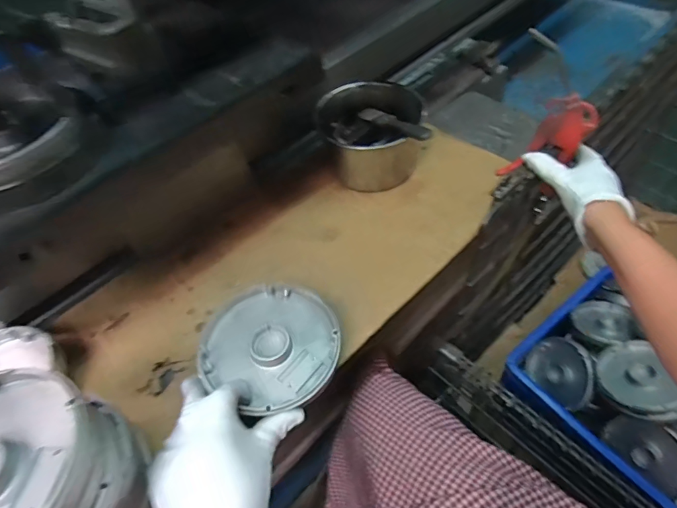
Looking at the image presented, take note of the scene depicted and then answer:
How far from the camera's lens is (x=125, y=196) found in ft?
1.78

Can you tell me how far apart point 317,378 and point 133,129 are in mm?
320

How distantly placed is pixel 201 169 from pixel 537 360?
2.373 feet

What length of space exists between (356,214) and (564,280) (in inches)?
36.37

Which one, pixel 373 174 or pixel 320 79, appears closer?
pixel 320 79

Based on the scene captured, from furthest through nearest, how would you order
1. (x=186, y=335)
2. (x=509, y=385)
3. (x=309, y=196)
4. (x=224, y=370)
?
1. (x=509, y=385)
2. (x=309, y=196)
3. (x=186, y=335)
4. (x=224, y=370)

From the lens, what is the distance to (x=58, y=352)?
460 mm

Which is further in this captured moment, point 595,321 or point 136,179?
point 595,321

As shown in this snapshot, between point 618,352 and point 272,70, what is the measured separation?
0.75 metres

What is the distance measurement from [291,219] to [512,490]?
1.353ft

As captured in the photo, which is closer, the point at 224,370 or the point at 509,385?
the point at 224,370

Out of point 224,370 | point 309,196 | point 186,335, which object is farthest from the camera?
point 309,196

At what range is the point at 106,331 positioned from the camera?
51.0 centimetres

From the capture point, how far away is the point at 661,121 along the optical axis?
1.13 m

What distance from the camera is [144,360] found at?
0.48m

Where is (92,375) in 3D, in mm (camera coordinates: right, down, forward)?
(-266, 131, 470)

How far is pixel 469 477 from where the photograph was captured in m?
0.45

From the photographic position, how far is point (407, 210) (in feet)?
1.88

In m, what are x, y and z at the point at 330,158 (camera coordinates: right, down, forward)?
(-0.011, -0.142, 0.628)

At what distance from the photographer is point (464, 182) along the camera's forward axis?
1.854 feet

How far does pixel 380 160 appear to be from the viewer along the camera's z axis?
22.05 inches

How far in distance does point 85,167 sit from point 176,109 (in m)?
0.11

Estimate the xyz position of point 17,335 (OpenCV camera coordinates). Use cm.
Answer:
(-36.1, 9.2, 49.2)
